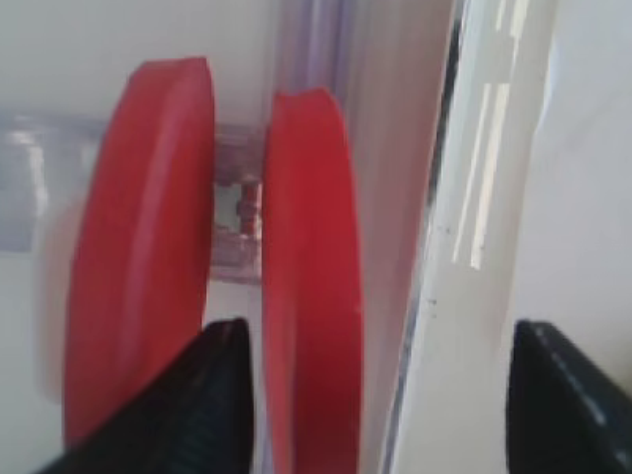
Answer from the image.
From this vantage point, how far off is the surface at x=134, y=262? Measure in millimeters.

102 mm

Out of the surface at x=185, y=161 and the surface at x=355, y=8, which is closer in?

the surface at x=185, y=161

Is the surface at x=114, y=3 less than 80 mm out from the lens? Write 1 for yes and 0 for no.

0

